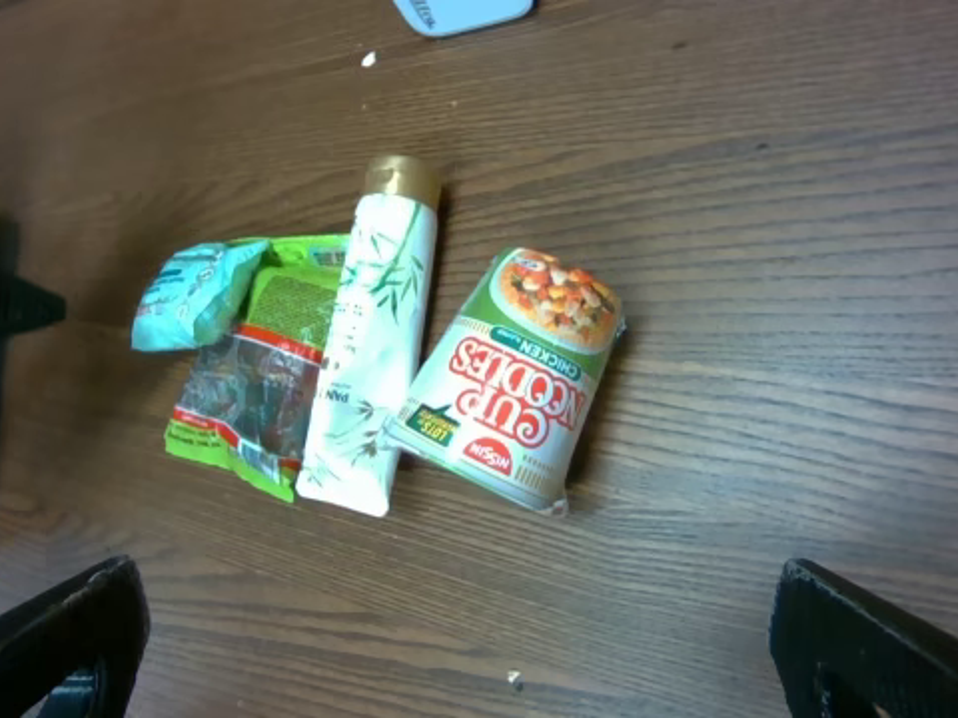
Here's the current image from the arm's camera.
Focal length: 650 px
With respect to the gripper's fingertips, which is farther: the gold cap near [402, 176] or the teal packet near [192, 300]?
The teal packet
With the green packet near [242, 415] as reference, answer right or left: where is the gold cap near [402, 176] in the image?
Right
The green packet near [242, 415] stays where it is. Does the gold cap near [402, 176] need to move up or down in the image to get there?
Down
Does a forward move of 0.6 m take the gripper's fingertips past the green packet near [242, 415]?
Yes
